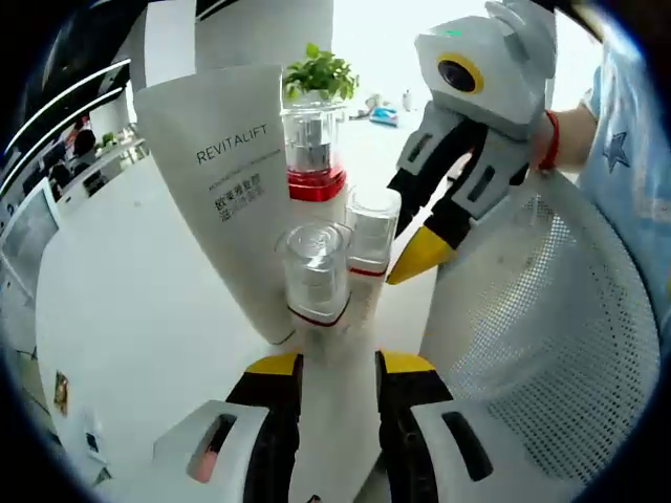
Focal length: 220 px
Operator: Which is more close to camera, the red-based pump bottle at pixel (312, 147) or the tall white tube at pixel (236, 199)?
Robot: tall white tube
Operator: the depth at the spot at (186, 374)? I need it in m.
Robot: 0.136
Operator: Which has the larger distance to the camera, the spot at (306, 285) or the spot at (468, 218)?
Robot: spot at (468, 218)
